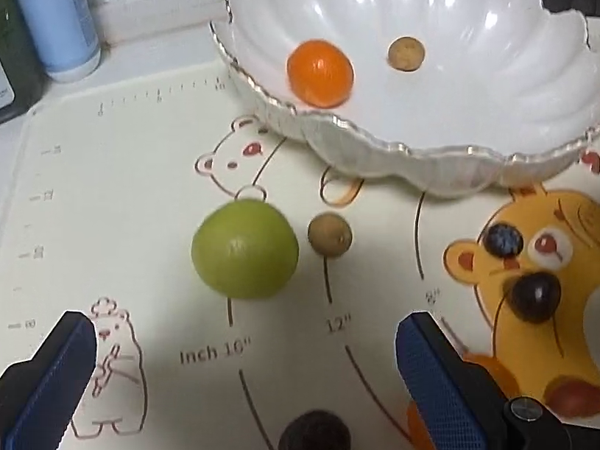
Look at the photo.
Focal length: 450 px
The camera sees the small tan fruit located at x=406, y=54 at a depth of 329 millimeters.
The estimated distance from the tan longan located at x=330, y=233 to the green fruit located at x=244, y=251 is 51 millimeters.
The distance between the lens and the dark round fruit located at x=314, y=443 is 148 millimeters.
The nearer to the camera, of the blueberry located at x=503, y=240 and the dark grape located at x=533, y=295, is the dark grape.
Comparing the white scalloped bowl located at x=509, y=110 with the green fruit located at x=244, y=251, the nearer to the camera is the green fruit.
